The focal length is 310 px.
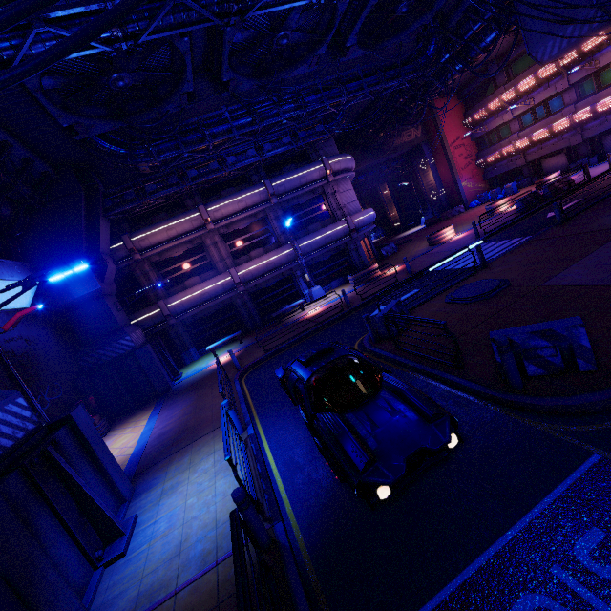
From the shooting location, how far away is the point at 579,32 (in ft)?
46.0

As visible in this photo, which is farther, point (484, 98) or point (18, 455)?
point (484, 98)

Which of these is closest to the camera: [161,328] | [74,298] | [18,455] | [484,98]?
[18,455]

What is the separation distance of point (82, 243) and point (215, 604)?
16920 mm

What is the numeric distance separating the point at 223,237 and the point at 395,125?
19736 millimetres

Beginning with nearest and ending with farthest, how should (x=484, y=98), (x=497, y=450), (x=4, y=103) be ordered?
1. (x=497, y=450)
2. (x=4, y=103)
3. (x=484, y=98)

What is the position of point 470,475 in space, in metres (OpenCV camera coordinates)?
(2.58, 2.67, 4.78)

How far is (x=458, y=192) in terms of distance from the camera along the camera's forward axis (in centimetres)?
3522

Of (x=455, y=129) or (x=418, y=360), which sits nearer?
(x=418, y=360)

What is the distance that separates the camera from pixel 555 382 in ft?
18.2

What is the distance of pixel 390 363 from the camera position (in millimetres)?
9312

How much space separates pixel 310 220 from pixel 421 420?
21.1 metres

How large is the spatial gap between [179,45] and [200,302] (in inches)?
558

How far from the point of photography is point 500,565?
11.7 ft

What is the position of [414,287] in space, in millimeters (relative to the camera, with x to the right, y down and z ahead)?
(5650, -913, 15789)

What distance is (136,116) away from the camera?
492 inches

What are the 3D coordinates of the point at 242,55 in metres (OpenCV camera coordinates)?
(-2.52, -9.90, 12.12)

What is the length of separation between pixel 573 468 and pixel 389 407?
2.53 m

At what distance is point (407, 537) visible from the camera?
4.32 metres

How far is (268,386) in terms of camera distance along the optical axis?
11797 millimetres

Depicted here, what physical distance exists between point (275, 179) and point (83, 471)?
19.9 m

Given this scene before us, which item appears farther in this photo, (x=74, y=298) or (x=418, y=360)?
(x=74, y=298)

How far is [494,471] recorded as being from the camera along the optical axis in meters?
4.69
